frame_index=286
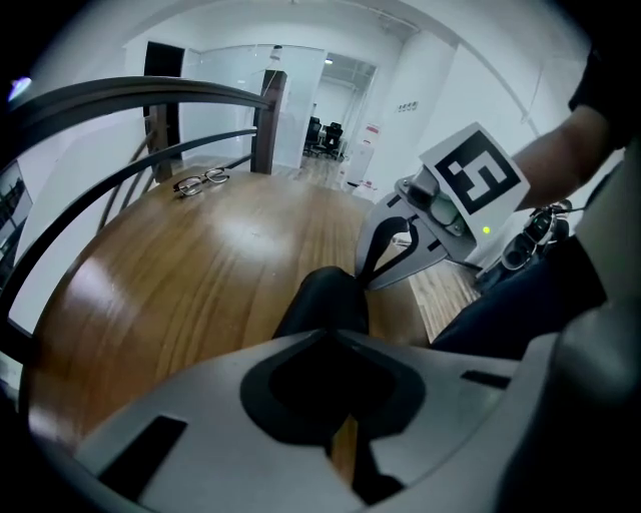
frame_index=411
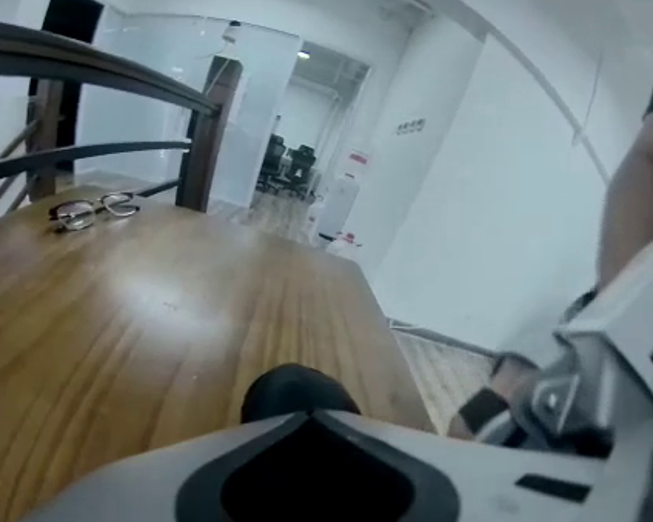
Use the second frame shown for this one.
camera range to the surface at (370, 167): 241.9 cm
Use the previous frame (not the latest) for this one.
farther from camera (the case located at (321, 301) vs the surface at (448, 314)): the surface at (448, 314)
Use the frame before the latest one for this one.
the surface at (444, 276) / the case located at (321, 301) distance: 216.1 cm
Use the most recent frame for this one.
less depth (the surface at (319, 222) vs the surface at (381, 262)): the surface at (381, 262)
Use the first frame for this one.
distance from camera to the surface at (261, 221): 24.7 cm
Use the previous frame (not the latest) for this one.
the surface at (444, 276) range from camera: 162.3 cm
